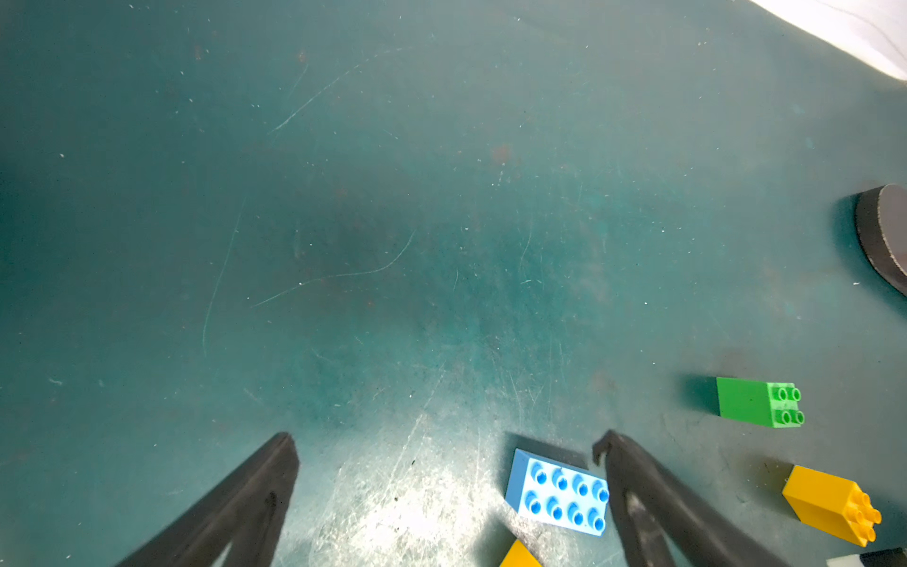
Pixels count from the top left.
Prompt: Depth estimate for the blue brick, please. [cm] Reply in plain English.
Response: Around 19.9 cm.

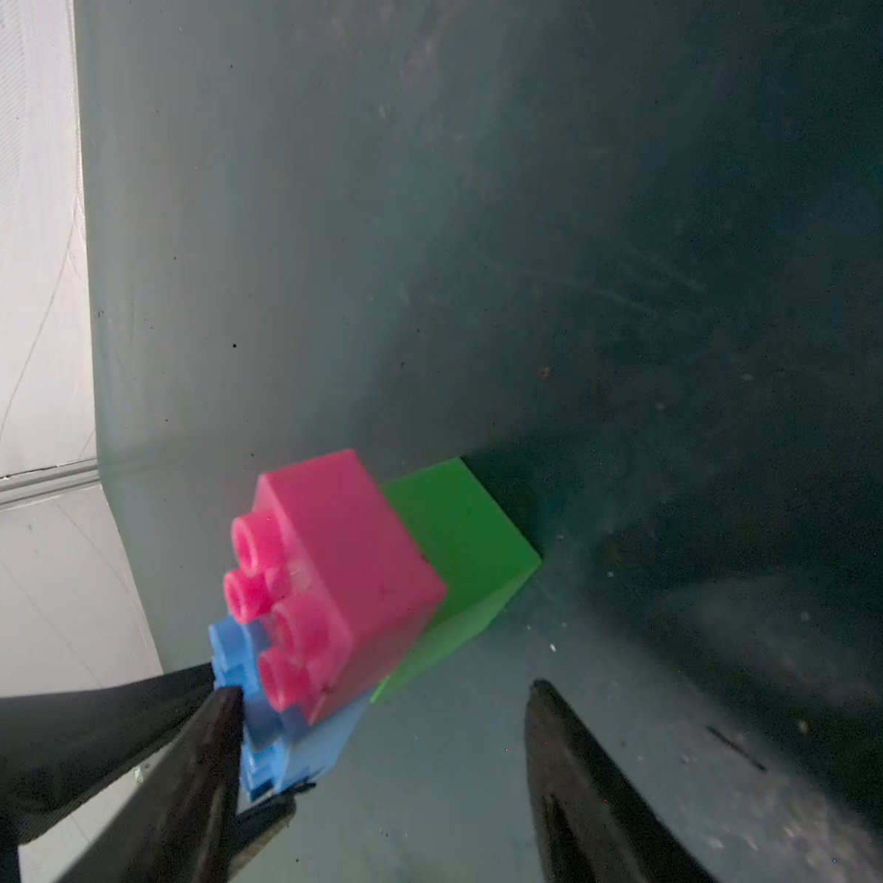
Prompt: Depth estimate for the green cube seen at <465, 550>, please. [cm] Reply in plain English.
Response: Around 11.2 cm.

